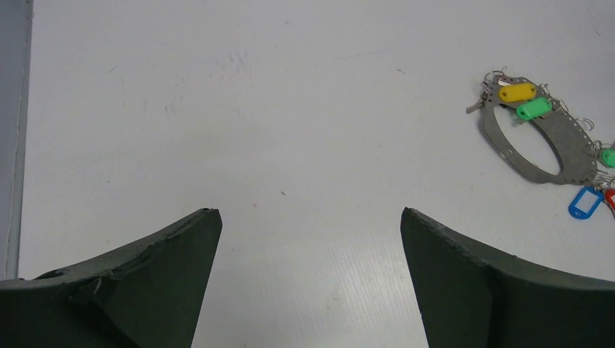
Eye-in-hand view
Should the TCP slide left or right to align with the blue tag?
right
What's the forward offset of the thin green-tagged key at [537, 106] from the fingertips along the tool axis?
approximately 242 mm
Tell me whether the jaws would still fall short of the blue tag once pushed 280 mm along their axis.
nope
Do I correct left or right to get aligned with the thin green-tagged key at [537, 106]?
right
